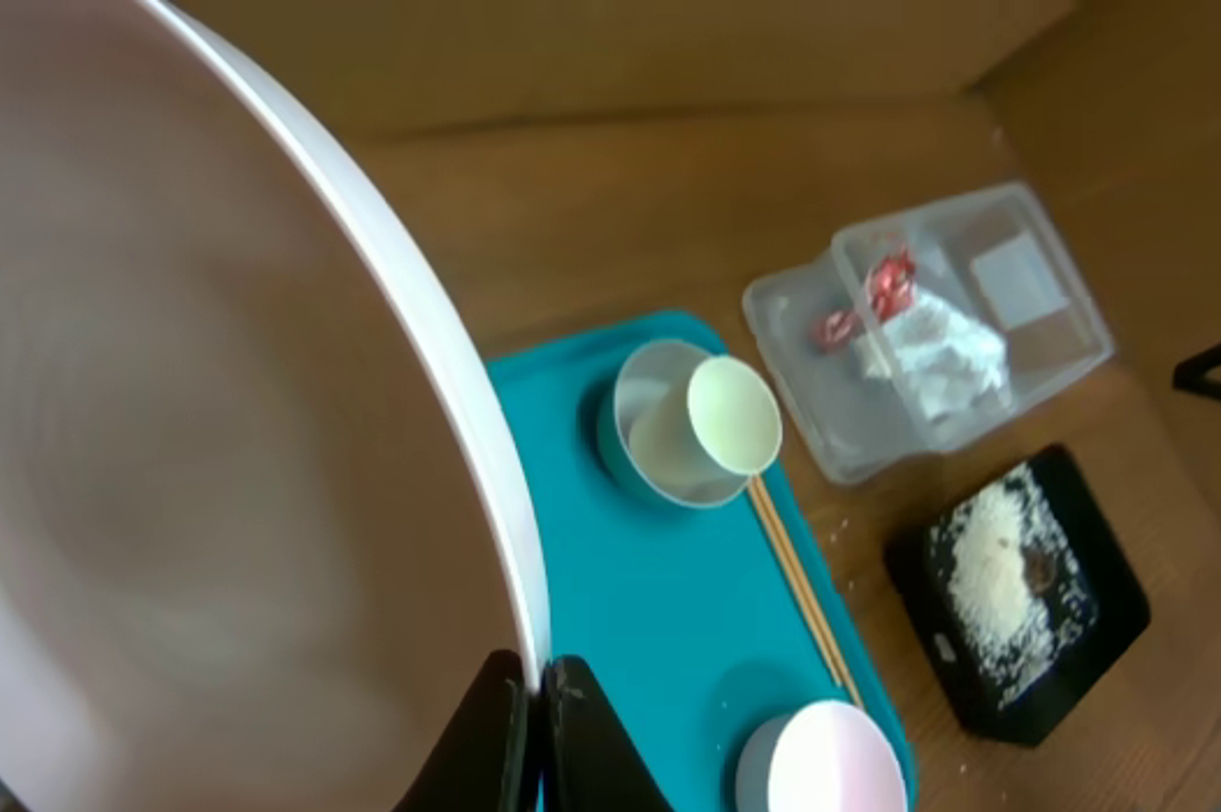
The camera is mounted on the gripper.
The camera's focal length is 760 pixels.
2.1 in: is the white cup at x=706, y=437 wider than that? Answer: yes
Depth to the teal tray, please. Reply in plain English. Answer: By my estimate, the teal tray is 20.5 in from the camera.
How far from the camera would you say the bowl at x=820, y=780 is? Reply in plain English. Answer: The depth at the bowl at x=820, y=780 is 19.2 in.
